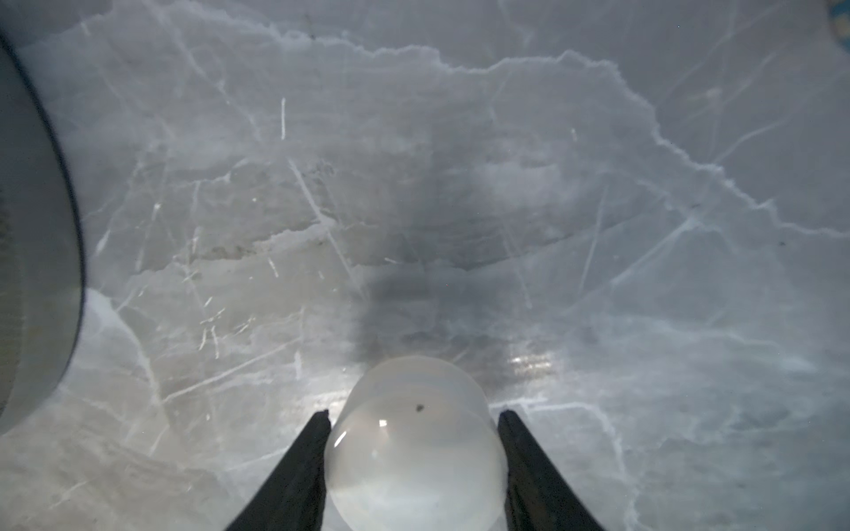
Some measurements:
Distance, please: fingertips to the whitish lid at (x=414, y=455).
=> 1.6 cm
